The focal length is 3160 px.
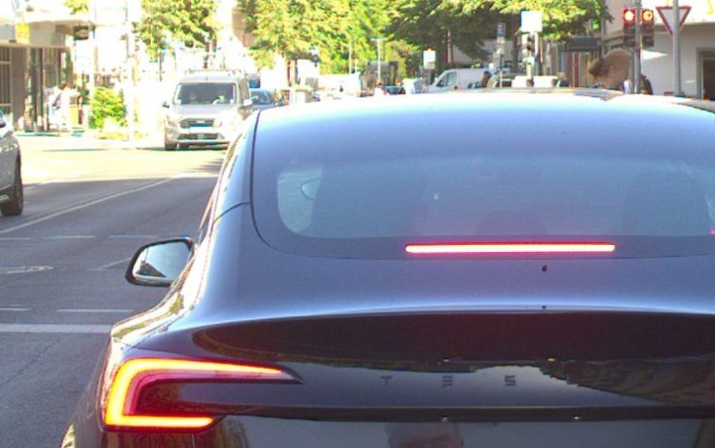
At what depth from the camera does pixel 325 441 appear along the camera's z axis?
19.0 ft

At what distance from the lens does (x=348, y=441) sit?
226 inches

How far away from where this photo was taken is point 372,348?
575cm

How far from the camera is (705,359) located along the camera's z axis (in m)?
5.87
